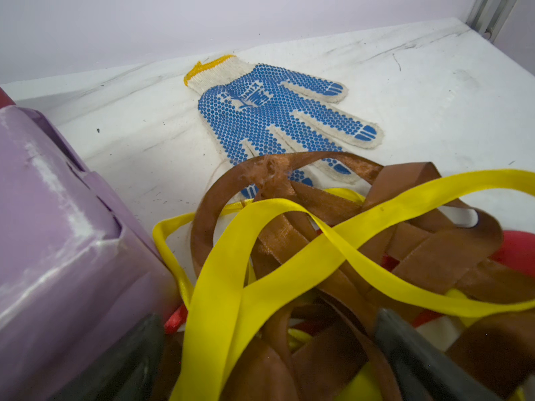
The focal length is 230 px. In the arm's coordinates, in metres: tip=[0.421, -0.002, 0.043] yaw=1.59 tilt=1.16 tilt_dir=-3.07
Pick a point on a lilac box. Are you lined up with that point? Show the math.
Lilac box: pixel (59, 274)
Spot straight below the gripper: (273, 337)
Gap right in the picture ~ -0.055 m
Gap up in the picture ~ 0.003 m
Picture right, in the arm's axes = (cos(yaw), sin(yaw)) = (cos(1.59), sin(1.59)) = (-0.019, 1.000)
Picture up, in the arm's axes = (-sin(yaw), cos(yaw)) = (-1.000, -0.019)
Move = gap right * picture right + gap up * picture up = -0.055 * (-0.019, 1.000) + 0.003 * (-1.000, -0.019) = (-0.002, -0.055) m
Goal = tip + move = (0.421, -0.002) + (-0.002, -0.055) = (0.419, -0.057) m
Distance to move = sqrt((-0.002)**2 + (-0.055)**2) = 0.055 m
Lined up (within 0.02 m)? 0.055 >= 0.02, so no
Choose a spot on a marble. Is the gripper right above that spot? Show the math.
Marble: pixel (462, 112)
Spot straight below the gripper: (273, 337)
Gap right in the picture ~ 0.167 m
Gap up in the picture ~ 0.156 m
Picture right, in the arm's axes = (cos(yaw), sin(yaw)) = (cos(1.59), sin(1.59)) = (-0.019, 1.000)
Picture up, in the arm's axes = (-sin(yaw), cos(yaw)) = (-1.000, -0.019)
Move = gap right * picture right + gap up * picture up = 0.167 * (-0.019, 1.000) + 0.156 * (-1.000, -0.019) = (-0.159, 0.164) m
Goal = tip + move = (0.421, -0.002) + (-0.159, 0.164) = (0.262, 0.162) m
Distance to move = sqrt((-0.159)**2 + 0.164**2) = 0.228 m
Lined up (within 0.02 m)? 0.228 >= 0.02, so no
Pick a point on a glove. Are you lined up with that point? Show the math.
Glove: pixel (266, 113)
Spot straight below the gripper: (273, 337)
Gap right in the picture ~ -0.003 m
Gap up in the picture ~ 0.175 m
Picture right, in the arm's axes = (cos(yaw), sin(yaw)) = (cos(1.59), sin(1.59)) = (-0.019, 1.000)
Picture up, in the arm's axes = (-sin(yaw), cos(yaw)) = (-1.000, -0.019)
Move = gap right * picture right + gap up * picture up = -0.003 * (-0.019, 1.000) + 0.175 * (-1.000, -0.019) = (-0.175, -0.006) m
Goal = tip + move = (0.421, -0.002) + (-0.175, -0.006) = (0.246, -0.008) m
Distance to move = sqrt((-0.175)**2 + (-0.006)**2) = 0.175 m
Lined up (within 0.02 m)? 0.175 >= 0.02, so no
